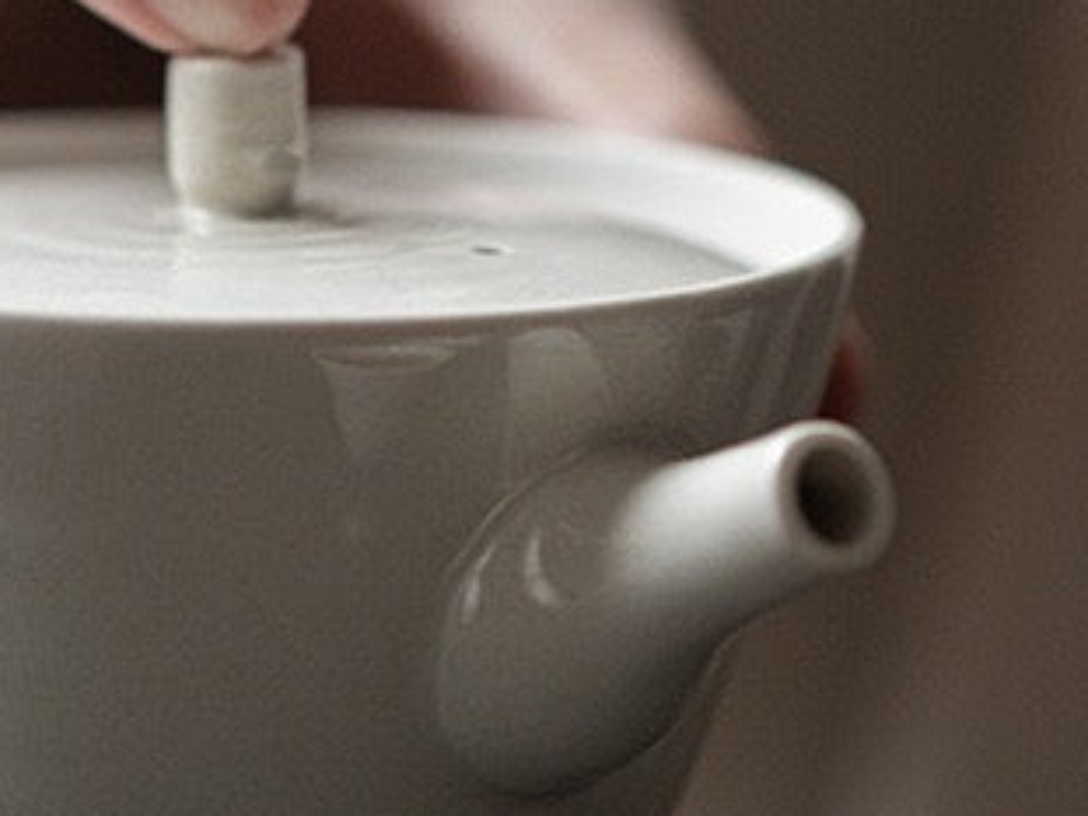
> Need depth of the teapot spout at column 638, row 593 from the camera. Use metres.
Close to 0.527 metres.
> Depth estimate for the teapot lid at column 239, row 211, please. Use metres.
It's about 0.557 metres away.
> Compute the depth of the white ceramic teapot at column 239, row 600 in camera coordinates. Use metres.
The depth is 0.526 metres.
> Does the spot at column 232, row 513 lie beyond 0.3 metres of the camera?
Yes
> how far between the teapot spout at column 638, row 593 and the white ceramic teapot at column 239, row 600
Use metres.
Around 0.030 metres.
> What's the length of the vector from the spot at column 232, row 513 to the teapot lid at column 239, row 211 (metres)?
Approximately 0.043 metres.
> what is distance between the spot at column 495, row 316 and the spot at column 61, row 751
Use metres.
Looks like 0.048 metres.
